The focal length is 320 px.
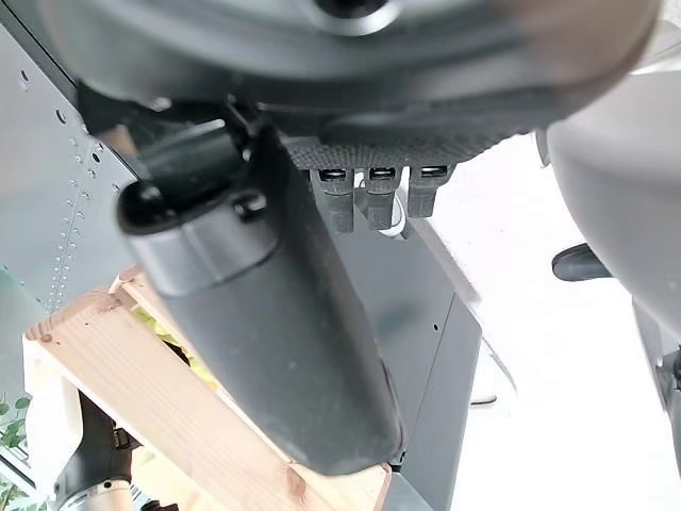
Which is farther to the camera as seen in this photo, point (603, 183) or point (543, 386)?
point (543, 386)

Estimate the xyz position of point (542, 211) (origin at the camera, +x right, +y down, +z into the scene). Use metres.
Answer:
(0.351, -0.091, 0.547)

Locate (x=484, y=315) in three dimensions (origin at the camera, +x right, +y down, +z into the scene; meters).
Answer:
(0.324, 0.112, 0.702)

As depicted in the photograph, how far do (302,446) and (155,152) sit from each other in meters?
0.078

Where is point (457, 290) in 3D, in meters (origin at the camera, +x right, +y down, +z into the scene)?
(0.260, 0.055, 0.693)

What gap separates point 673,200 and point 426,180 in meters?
0.112

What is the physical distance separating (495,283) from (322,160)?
65.2 cm

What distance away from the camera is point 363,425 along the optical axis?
0.089m

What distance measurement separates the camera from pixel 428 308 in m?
0.598

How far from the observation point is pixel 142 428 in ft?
0.883

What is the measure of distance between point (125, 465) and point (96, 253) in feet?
0.830

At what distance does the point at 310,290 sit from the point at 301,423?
38mm

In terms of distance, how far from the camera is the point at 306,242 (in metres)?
0.066

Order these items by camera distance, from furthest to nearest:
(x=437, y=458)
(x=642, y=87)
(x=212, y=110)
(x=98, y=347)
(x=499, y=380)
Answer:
1. (x=499, y=380)
2. (x=437, y=458)
3. (x=98, y=347)
4. (x=642, y=87)
5. (x=212, y=110)

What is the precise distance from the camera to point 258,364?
70 millimetres

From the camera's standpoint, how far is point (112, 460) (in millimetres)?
325

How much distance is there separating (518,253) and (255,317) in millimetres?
645

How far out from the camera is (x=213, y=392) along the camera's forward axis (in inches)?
12.21

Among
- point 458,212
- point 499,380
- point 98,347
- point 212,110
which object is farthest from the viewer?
point 499,380

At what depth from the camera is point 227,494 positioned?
0.289 metres

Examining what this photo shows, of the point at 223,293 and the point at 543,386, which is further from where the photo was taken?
the point at 543,386

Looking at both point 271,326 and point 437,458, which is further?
point 437,458

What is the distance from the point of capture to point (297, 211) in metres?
0.064
